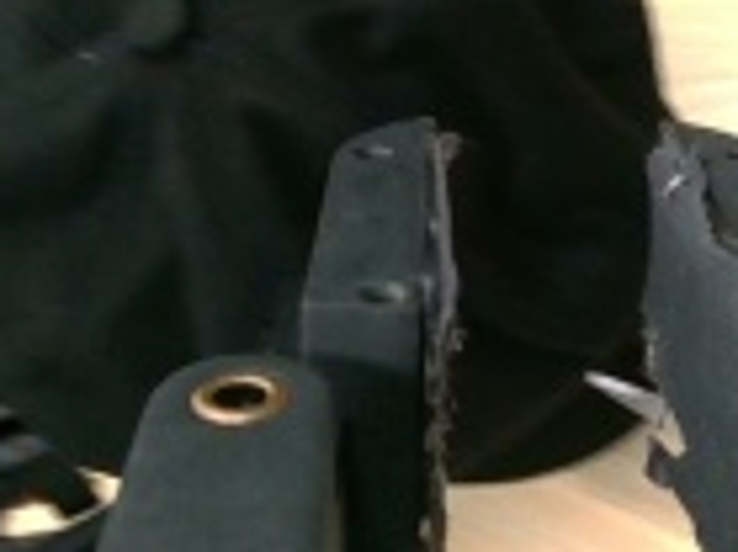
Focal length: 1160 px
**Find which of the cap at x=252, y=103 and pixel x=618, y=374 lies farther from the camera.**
Pixel x=618, y=374 is the farther one.

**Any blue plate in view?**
no

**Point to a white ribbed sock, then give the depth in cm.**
I can't answer that: there isn't a white ribbed sock in the photo.

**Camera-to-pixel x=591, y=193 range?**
31.0 centimeters, roughly.

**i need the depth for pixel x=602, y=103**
31.6 centimeters, roughly.

